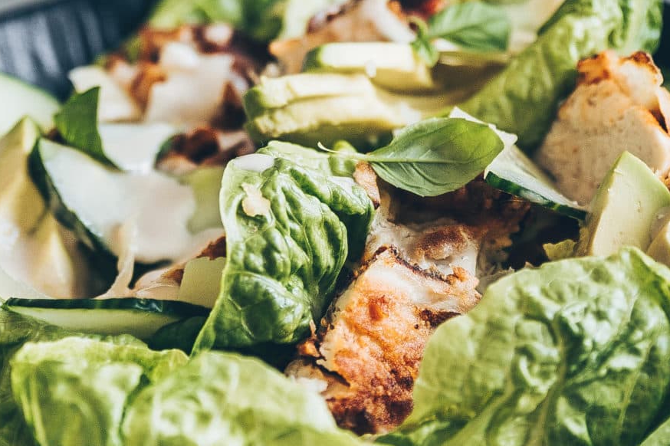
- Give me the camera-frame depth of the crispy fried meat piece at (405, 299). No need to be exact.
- I'd say 55 cm.
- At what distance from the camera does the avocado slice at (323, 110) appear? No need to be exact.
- About 60 cm from the camera.
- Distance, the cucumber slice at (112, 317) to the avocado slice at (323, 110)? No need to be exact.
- That's roughly 9 cm.
